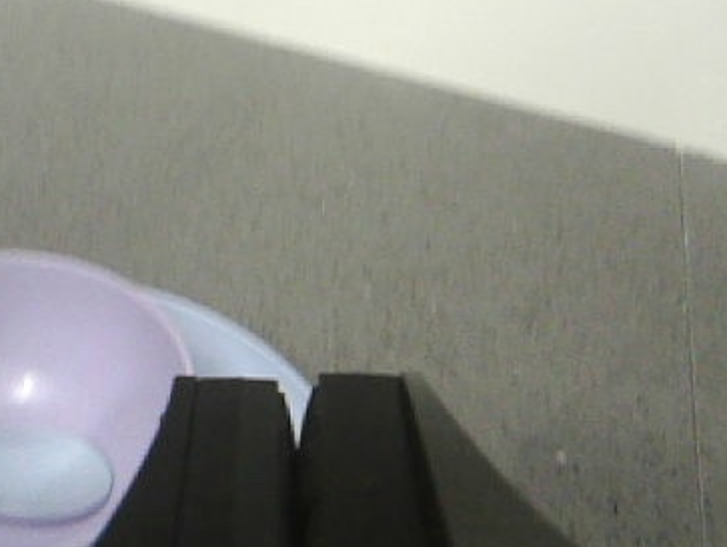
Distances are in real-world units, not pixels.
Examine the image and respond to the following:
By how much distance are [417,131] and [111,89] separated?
0.187 meters

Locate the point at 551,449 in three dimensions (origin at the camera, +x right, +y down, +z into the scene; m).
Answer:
(0.076, 0.071, 0.421)

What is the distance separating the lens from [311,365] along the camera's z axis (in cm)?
43.1

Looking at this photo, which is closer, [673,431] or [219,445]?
[219,445]

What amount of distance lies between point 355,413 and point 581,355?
37.6 centimetres

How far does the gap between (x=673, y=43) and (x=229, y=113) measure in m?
0.271

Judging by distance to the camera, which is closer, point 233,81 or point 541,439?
point 541,439

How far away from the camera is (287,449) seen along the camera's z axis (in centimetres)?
10.0

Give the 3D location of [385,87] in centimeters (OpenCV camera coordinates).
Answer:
(1.4, -12.1, 64.1)

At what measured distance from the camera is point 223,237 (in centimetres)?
49.0

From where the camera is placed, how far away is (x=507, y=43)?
0.630m

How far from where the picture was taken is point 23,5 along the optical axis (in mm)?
644

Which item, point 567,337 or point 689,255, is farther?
point 689,255

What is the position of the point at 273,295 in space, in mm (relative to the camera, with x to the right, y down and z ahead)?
(-42, 10, 462)

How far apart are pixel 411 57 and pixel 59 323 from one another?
1.179ft

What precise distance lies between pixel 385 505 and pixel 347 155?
484 mm

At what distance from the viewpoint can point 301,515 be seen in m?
0.092

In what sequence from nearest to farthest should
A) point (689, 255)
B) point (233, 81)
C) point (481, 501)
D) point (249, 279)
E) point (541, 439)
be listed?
point (481, 501) < point (541, 439) < point (249, 279) < point (689, 255) < point (233, 81)

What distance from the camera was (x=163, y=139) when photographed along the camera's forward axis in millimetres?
549

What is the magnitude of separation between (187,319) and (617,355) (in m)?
0.204

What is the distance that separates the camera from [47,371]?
0.366m

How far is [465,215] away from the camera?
1.785 feet

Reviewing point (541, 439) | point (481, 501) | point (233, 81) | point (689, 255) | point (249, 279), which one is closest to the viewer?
point (481, 501)
